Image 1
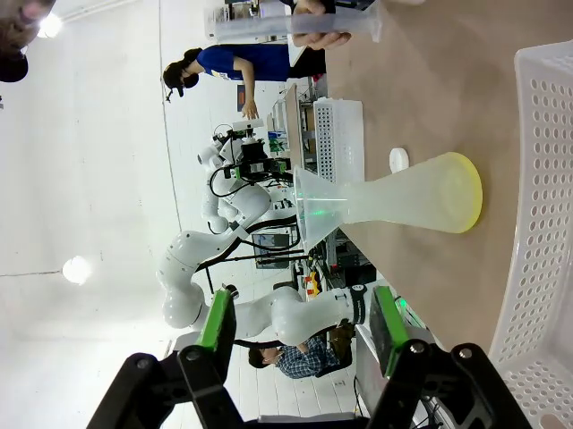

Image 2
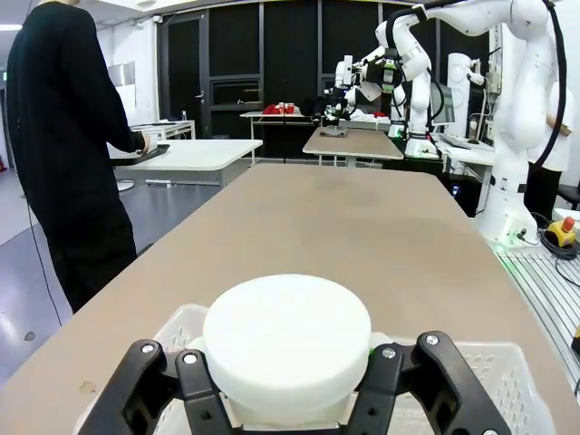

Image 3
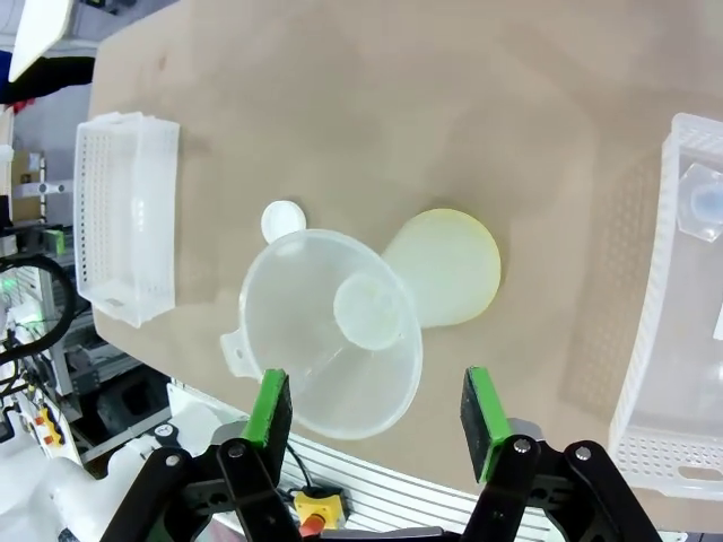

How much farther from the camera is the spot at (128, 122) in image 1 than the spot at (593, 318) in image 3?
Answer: 3.91 meters
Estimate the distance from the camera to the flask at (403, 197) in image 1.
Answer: 0.35 meters
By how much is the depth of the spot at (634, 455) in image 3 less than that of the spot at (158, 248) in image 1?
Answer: 4.59 meters
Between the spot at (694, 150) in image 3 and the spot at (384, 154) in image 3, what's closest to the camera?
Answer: the spot at (694, 150) in image 3
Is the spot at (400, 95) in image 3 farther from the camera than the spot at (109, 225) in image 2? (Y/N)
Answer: N
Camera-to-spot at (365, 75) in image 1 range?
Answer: 0.66 meters
